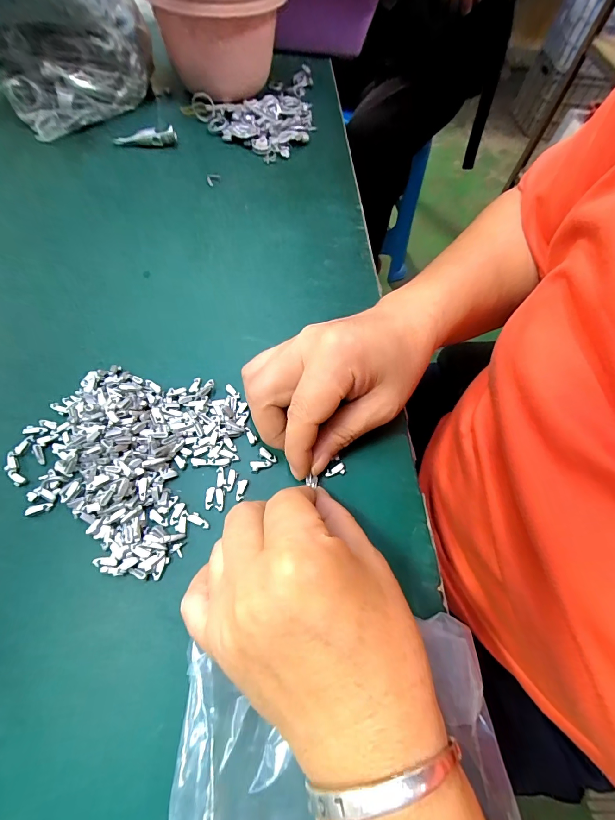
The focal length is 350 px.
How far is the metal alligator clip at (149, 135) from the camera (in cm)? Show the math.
Endpoints: (113, 142), (177, 135)
Actual size ≈ 6.7 cm
Apparent size = √((177 − 113)² + (142 − 135)²) = 64 px
Depth = focal length × actual size / apparent size = 350 × 6.7 / 64 = 36.6 cm
